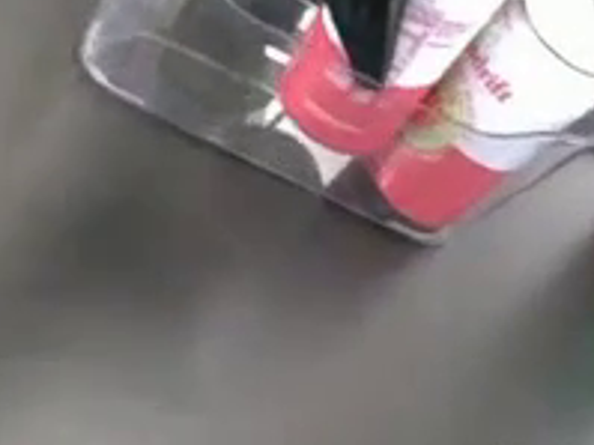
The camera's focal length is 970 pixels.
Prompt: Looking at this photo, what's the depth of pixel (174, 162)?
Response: Approximately 19.4 in

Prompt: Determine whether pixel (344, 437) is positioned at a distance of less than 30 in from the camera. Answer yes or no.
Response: Yes

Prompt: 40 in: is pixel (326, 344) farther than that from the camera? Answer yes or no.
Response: No

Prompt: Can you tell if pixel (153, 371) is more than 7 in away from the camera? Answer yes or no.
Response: Yes

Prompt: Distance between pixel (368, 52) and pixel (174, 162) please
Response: Approximately 4.4 in

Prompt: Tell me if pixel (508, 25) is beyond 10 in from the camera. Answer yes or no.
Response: Yes

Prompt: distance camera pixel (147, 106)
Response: Approximately 19.7 in

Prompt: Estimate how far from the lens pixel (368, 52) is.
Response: Approximately 17.5 in

